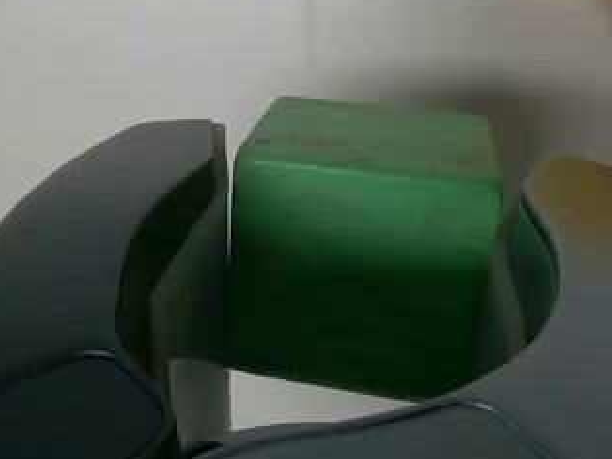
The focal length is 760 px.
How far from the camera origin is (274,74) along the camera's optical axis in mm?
235

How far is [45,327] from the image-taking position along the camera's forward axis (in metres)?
0.077

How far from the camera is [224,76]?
237 millimetres

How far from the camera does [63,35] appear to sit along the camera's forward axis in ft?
0.785

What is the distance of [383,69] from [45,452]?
7.23 inches

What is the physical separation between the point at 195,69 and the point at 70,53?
0.043m

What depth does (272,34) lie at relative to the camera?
23.0cm

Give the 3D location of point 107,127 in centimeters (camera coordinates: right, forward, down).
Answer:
(-6.7, 25.0, -3.4)

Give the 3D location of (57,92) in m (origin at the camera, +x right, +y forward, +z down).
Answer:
(-0.084, 0.247, -0.046)

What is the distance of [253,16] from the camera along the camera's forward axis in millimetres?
229

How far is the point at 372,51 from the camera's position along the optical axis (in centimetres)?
22.8

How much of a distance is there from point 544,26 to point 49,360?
0.185 m

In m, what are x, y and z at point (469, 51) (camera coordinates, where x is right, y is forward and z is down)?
(0.046, 0.224, -0.051)

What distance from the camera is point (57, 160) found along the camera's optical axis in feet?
0.844

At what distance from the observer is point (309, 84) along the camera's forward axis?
235 mm
